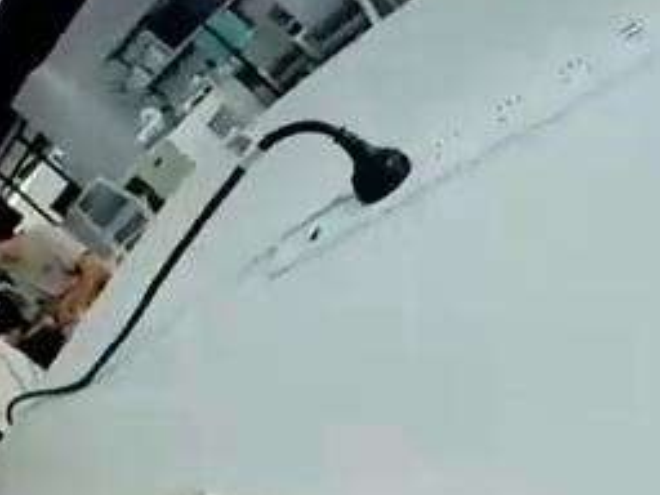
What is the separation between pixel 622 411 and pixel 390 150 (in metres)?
0.21

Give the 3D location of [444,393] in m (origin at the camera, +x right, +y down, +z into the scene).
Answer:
(0.037, 0.044, 0.165)

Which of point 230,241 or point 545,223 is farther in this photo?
point 230,241

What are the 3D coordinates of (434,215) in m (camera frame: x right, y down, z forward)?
(0.050, -0.016, 0.254)

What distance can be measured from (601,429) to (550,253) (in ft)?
0.24

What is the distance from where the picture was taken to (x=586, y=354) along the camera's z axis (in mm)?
139

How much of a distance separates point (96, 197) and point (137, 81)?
6.663 ft

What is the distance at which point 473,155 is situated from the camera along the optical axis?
0.27 meters

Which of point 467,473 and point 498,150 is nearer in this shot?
point 467,473

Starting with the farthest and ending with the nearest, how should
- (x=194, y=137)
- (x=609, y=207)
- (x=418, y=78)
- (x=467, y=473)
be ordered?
(x=194, y=137) → (x=418, y=78) → (x=609, y=207) → (x=467, y=473)

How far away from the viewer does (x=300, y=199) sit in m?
0.41

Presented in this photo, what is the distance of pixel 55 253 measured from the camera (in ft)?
7.05

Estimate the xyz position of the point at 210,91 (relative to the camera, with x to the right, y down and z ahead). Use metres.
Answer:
(-0.800, -1.131, 3.724)

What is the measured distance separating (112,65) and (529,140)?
17.086 ft

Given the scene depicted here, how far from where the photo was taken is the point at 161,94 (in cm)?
465.9

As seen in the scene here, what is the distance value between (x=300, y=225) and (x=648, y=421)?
0.921ft

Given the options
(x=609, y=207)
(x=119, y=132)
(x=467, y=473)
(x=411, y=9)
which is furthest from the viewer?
(x=119, y=132)

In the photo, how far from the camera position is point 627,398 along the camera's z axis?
0.12 m

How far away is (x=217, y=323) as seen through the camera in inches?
13.25

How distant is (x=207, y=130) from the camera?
333.9 cm

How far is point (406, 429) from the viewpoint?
0.537ft

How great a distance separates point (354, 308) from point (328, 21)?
393.4cm
